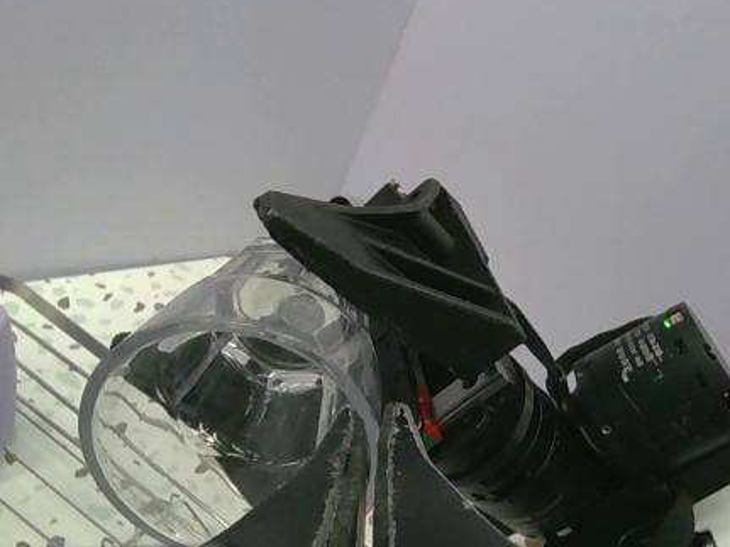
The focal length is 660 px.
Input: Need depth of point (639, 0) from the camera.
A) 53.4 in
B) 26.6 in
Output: B
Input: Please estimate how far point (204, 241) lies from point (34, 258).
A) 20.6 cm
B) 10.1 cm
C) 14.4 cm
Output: A
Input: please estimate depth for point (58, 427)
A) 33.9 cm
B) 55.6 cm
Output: B
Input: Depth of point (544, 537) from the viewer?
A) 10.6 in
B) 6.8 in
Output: A
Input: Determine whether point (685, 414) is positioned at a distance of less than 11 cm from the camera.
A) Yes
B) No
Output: B
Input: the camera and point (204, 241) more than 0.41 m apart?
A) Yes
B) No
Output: A
